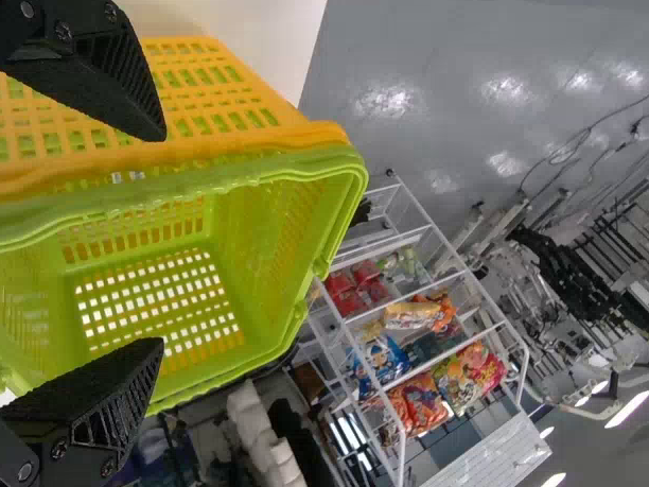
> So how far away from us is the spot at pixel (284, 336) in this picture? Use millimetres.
504
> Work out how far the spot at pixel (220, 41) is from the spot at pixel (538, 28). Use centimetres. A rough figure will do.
197
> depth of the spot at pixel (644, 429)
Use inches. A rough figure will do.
217
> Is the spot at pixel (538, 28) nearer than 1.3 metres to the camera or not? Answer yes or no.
No
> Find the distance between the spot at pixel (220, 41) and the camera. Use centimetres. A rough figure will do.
37
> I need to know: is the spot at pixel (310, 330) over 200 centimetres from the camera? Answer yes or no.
Yes
